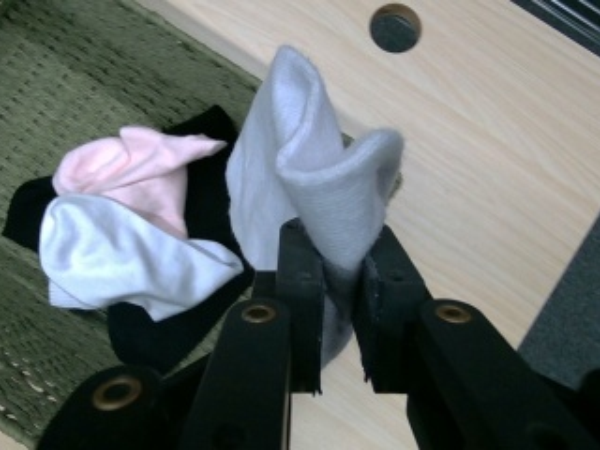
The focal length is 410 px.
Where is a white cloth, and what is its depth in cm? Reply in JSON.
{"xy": [113, 261], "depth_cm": 30.4}
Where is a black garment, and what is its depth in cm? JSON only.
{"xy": [154, 344], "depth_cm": 34.3}
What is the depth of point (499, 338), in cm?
6.5
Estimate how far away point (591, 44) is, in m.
1.058
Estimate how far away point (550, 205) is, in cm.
36.9
